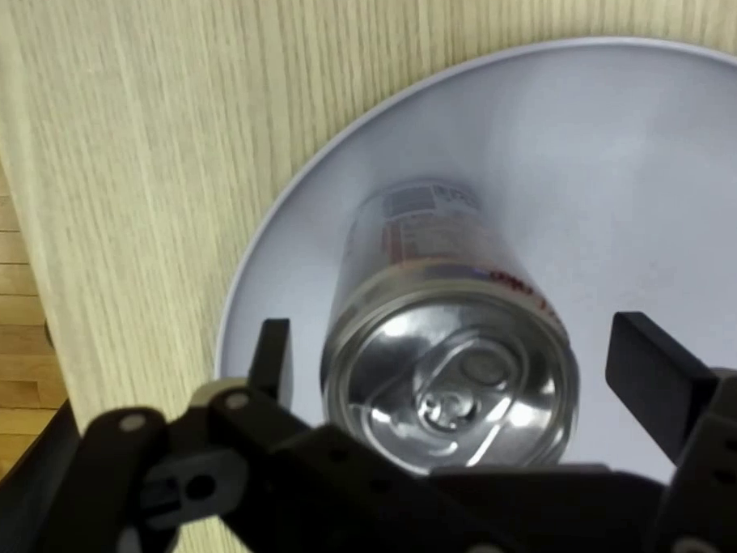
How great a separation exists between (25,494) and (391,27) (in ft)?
1.48

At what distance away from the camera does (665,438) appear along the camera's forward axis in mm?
138

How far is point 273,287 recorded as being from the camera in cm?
22.2

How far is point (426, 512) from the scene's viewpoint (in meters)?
0.08

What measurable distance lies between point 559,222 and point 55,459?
1.693ft

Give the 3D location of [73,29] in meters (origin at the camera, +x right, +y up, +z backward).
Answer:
(-0.101, 0.085, -0.197)

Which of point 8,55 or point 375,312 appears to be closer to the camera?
point 375,312

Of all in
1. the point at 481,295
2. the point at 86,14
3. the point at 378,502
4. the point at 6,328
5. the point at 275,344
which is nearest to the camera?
the point at 378,502

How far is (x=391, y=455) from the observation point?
0.432 ft

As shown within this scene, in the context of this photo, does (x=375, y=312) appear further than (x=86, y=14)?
No

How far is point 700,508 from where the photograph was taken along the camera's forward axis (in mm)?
78

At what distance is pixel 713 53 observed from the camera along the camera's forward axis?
7.45 inches

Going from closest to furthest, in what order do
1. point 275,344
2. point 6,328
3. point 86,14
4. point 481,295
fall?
point 481,295
point 275,344
point 86,14
point 6,328

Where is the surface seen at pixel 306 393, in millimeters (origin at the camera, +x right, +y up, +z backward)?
(-26, -48, -243)

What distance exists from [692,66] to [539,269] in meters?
0.08

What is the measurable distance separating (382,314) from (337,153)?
97 mm

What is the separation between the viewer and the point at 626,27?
20.1 centimetres

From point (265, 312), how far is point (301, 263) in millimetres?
24

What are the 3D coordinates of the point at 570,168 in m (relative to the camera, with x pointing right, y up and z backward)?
(0.072, 0.039, -0.214)

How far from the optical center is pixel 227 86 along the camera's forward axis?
0.673 ft

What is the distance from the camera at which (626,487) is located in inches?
3.64

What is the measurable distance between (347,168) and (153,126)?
7.2 centimetres

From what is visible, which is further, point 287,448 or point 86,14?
point 86,14
